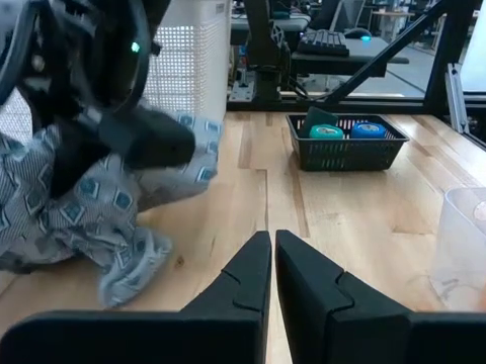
Are the gripper fingertips closer than 20 cm to the black basket @ <344, 142>? True or false? False.
